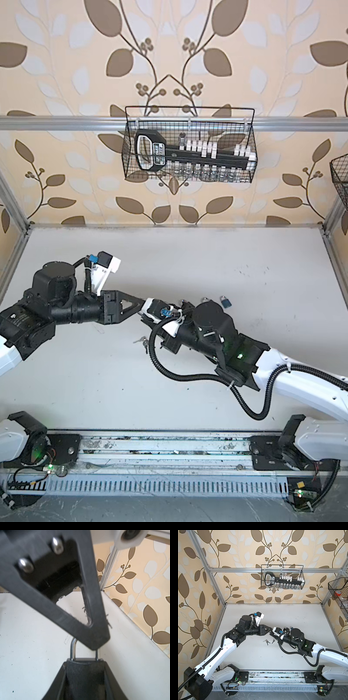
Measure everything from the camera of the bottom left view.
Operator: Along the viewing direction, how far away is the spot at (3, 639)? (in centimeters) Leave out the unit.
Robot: 32.2
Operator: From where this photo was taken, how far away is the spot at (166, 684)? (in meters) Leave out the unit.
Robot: 0.364
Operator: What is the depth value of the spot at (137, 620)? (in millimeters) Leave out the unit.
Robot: 608
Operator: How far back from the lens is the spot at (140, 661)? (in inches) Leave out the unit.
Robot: 16.1
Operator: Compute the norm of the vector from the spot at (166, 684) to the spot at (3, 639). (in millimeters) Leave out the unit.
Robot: 609
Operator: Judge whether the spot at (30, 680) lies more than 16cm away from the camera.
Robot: Yes.
